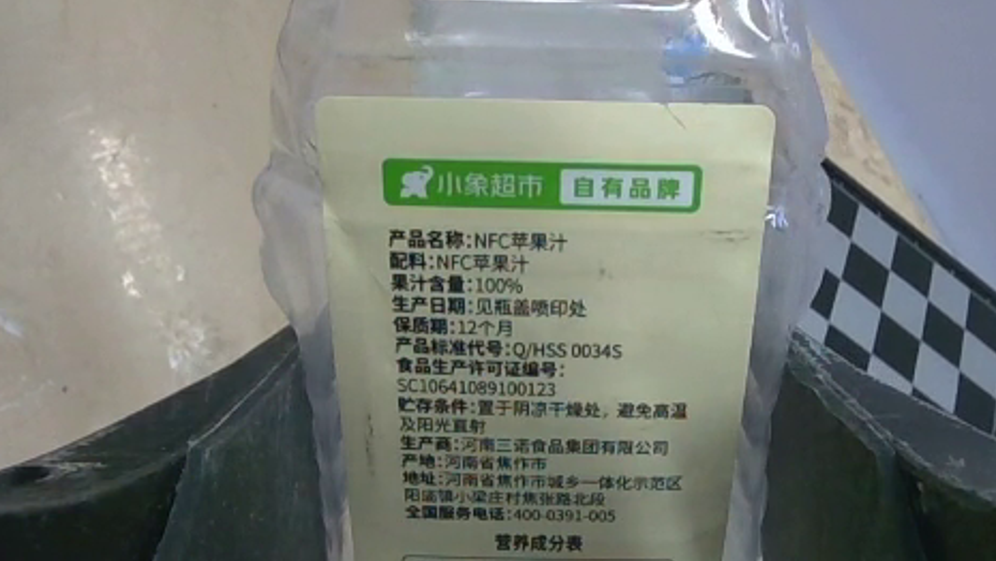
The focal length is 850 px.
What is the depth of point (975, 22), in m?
0.611
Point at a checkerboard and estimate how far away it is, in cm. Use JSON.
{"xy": [902, 311], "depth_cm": 55.7}
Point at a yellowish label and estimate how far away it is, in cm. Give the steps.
Location: (545, 264)
Opposite edges: (341, 408), (740, 408)
Size in the image = 740 - 341 = 399 px
True size ≈ 4.9 cm
Distance from the camera = focal length × true size / size in the image = 850 × 4.9 / 399 = 10.4 cm
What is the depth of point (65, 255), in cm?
36.1
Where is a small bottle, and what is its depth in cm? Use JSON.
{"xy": [545, 185], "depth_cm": 9.3}
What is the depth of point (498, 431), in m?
0.104
